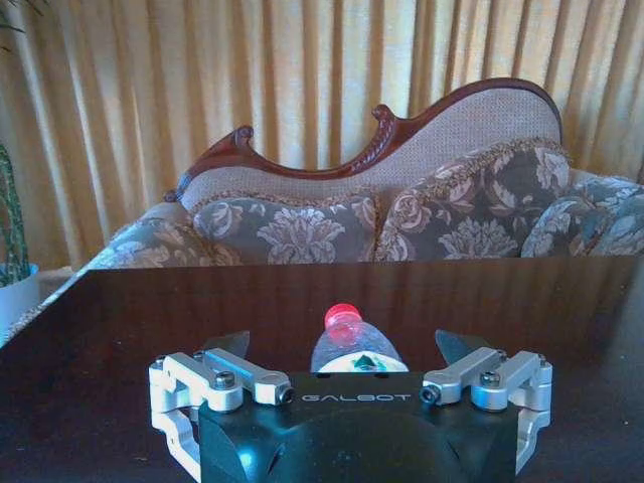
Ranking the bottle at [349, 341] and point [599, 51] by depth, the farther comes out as point [599, 51].
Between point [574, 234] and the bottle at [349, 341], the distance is 1.18 m.
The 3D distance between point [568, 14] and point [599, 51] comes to 0.28 m.
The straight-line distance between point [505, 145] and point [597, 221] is 0.45 m.
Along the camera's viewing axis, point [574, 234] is 1.21 m out.
